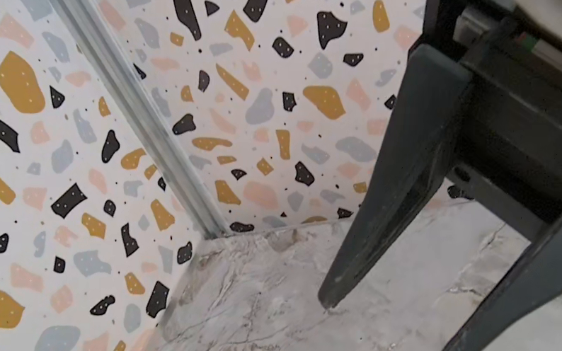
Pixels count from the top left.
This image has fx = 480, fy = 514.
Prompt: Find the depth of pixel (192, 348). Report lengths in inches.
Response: 24.5 inches

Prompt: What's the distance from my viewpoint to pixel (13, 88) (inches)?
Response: 24.1 inches

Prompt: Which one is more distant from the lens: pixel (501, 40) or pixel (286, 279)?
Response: pixel (286, 279)

